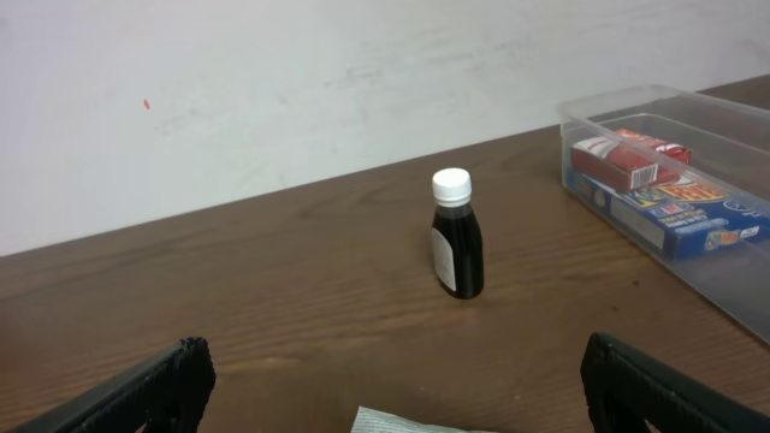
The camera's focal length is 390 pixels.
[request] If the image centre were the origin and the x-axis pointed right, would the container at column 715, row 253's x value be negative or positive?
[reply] Positive.
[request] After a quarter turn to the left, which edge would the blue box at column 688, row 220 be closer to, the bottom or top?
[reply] Top.
